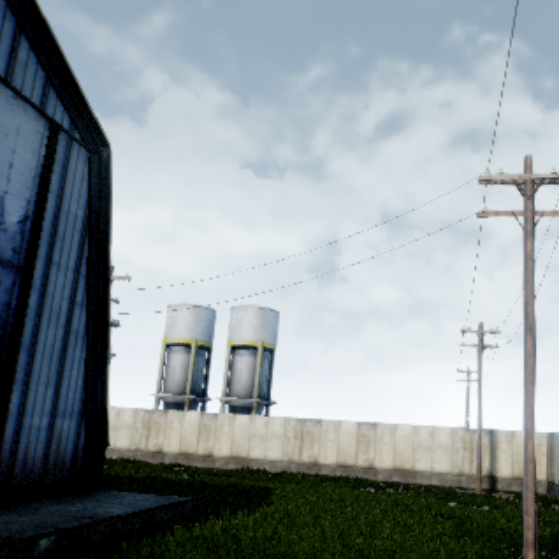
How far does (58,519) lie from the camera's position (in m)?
13.3

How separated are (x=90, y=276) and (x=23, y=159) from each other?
4095 mm

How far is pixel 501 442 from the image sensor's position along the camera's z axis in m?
33.0

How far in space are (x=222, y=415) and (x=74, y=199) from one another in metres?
23.7

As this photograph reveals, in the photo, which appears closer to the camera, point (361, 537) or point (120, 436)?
point (361, 537)

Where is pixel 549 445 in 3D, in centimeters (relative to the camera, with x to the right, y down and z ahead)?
(1628, 1004, 3152)

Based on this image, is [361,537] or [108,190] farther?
[108,190]

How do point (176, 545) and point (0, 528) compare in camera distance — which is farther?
point (176, 545)

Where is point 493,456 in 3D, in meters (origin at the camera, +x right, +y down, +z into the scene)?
(13.34, 11.04, 32.96)

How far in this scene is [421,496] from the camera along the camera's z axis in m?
23.8

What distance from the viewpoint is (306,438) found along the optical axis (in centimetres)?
3665

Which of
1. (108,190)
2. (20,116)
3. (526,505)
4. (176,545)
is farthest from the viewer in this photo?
(108,190)

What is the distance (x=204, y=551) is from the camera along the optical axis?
41.9 feet

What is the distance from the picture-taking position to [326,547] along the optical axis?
1355 centimetres

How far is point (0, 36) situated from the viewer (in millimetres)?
15701

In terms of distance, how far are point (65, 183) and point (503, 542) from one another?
17.0 meters

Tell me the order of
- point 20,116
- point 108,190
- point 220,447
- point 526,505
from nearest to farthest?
point 526,505, point 20,116, point 108,190, point 220,447

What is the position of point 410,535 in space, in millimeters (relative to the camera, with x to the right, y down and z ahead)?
(3745, 7279, 15168)

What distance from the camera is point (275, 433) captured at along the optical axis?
1471 inches

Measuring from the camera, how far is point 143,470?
31853 mm

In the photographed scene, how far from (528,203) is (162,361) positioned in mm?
39101

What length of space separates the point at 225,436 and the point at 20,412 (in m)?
23.6

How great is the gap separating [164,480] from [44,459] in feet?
30.6
